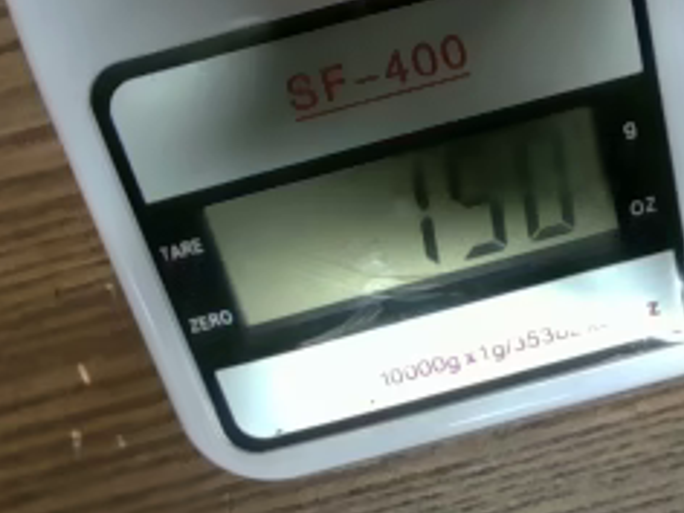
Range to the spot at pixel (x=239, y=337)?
5.1 inches

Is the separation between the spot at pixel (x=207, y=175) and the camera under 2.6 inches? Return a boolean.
false

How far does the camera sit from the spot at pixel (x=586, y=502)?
5.9 inches

